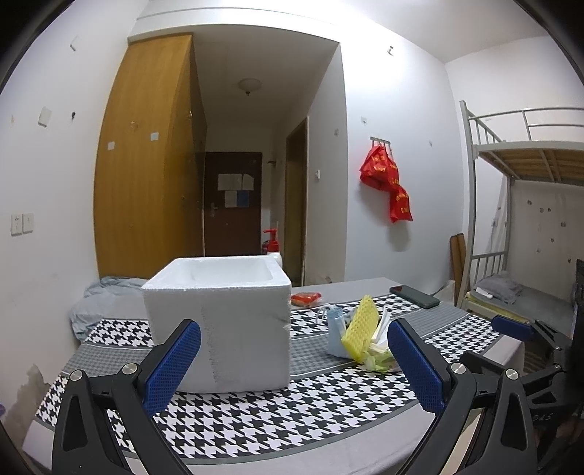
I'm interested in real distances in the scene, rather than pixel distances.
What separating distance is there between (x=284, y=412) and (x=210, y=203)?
12.784ft

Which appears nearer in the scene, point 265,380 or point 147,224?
point 265,380

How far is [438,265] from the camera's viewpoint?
1.968m

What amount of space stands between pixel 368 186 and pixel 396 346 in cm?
164.3

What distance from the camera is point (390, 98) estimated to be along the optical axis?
4.858ft

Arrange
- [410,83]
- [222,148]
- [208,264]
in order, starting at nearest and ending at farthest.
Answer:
1. [208,264]
2. [410,83]
3. [222,148]

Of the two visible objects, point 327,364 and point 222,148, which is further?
point 222,148

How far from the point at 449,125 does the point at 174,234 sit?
2.972 metres

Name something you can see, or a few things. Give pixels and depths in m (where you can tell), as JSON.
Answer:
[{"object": "white foam box", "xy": [219, 321], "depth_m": 0.238}, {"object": "blue face mask", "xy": [335, 329], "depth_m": 0.348}, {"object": "blue-grey cloth", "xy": [95, 303]}, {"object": "bunk bed", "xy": [506, 217]}, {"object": "black phone", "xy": [414, 296], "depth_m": 0.588}, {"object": "yellow sponge", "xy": [359, 327], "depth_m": 0.348}]

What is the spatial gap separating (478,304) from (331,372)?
56.96 inches

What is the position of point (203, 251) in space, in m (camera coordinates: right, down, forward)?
(-1.580, -0.049, 3.718)

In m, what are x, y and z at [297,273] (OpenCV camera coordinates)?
(0.048, 0.265, 3.114)

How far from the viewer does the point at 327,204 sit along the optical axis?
1.843 metres

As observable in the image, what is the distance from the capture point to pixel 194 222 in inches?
106.92

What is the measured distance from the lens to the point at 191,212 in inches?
98.36

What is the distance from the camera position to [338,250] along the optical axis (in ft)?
5.605

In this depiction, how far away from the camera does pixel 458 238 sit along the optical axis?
197.0 centimetres

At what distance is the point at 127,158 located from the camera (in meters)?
1.116
